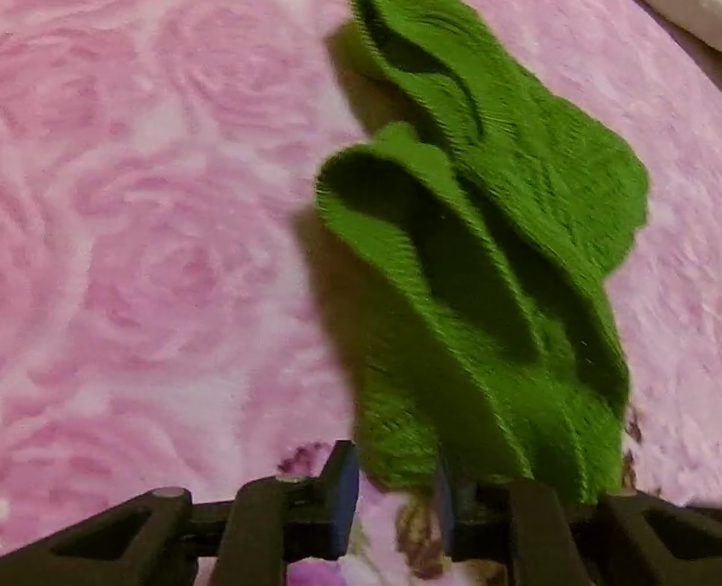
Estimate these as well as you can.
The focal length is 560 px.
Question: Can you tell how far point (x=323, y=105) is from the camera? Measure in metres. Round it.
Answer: 0.36 m

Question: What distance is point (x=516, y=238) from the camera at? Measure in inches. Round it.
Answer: 12 in

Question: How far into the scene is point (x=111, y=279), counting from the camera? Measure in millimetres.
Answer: 263 mm

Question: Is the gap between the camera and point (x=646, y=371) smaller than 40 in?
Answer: yes

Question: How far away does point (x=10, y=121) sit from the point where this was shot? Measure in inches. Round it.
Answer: 10 in

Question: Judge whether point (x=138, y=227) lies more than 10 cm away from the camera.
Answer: yes

